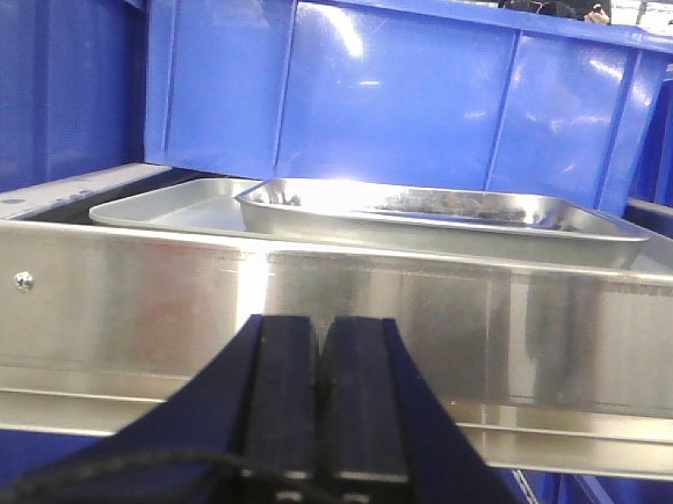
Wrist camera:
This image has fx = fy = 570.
The Euclidean distance from the surface at 310,451 to the surface at 302,272 measures 0.162 m.
The image puts the surface at 134,328 at a depth of 0.241 m.
The distance from the camera to the surface at 302,272 is 0.241 m.
Seen from the camera, the surface at 579,229 lies at a depth of 0.411 m.
Comparing the surface at 294,89 with the surface at 309,362, the nearer to the camera is the surface at 309,362.
Straight-line distance, the surface at 309,362 to the surface at 134,328: 0.161 m.
